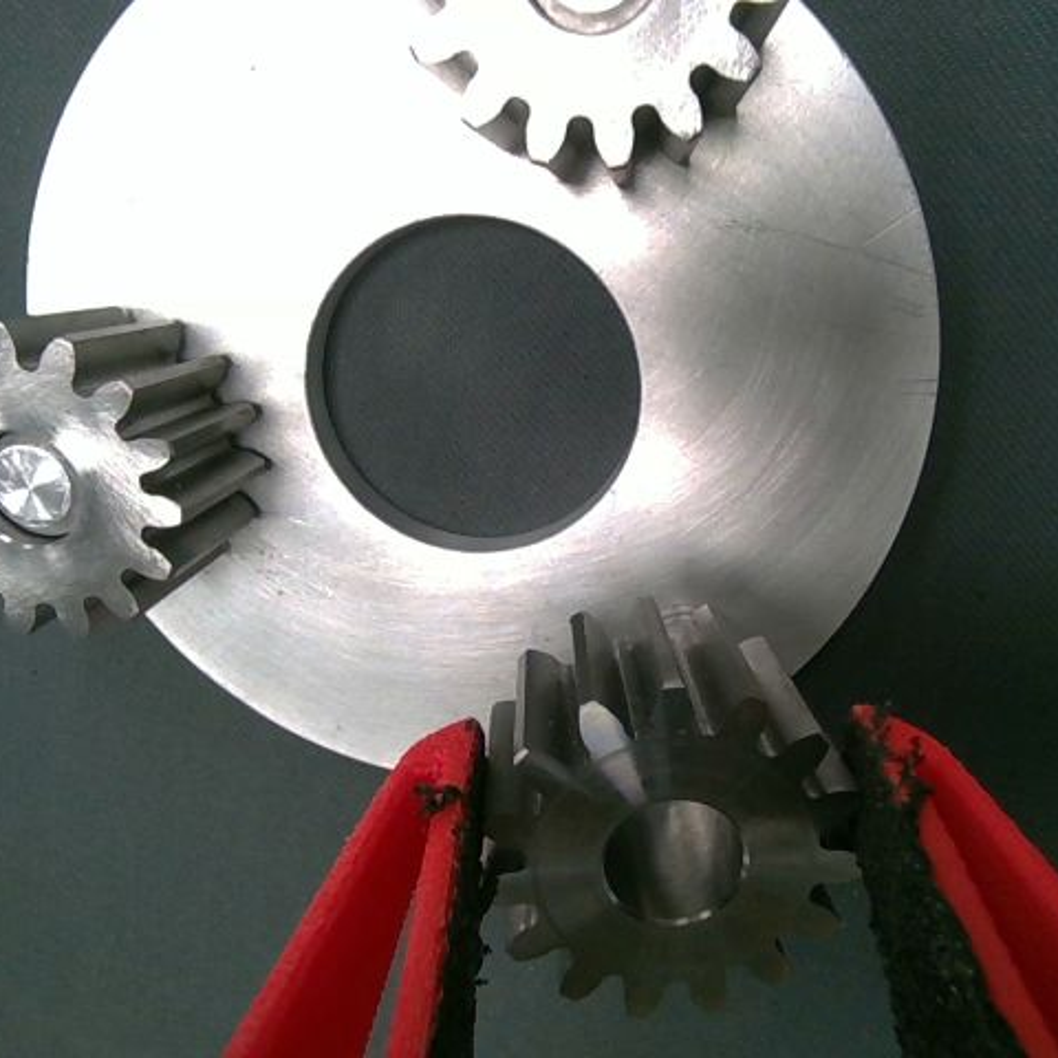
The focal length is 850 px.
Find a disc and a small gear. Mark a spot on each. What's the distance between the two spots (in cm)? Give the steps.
Disc: pixel (247, 142), depth ≈ 11.7 cm
Small gear: pixel (71, 463), depth ≈ 10.5 cm
Difference in the image plane ≈ 4.9 cm
Depth difference = 11.7 - 10.5 = 1.2 cm
Straight-line distance = √(difference in the image plane² + depth difference²) = √(4.9² + 1.2²) = 5.0 cm
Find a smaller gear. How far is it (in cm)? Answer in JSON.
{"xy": [600, 65], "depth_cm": 9.0}
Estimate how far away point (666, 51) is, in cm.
8.9
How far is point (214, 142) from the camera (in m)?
0.118
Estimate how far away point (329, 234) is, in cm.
12.1
